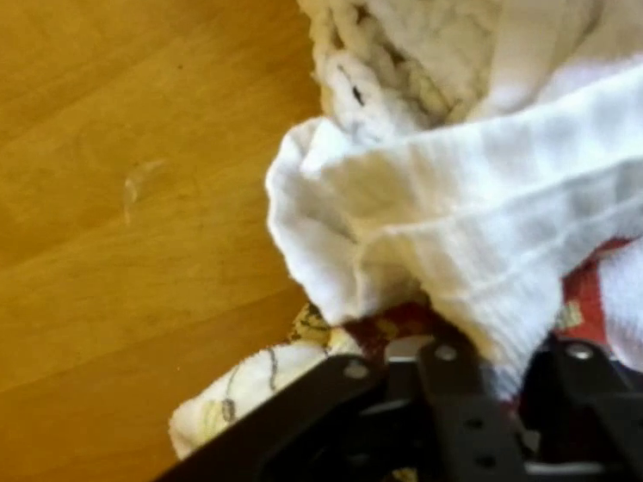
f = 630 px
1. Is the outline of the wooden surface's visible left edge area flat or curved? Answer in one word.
Flat
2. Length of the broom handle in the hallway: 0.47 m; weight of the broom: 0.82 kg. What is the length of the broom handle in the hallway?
The broom handle in the hallway is 0.47 m long.
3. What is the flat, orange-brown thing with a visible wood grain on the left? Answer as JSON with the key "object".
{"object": "wooden surface"}
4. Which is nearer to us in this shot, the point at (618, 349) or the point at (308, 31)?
the point at (618, 349)
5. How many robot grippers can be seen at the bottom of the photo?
There is one gripper at the bottom of the photo.
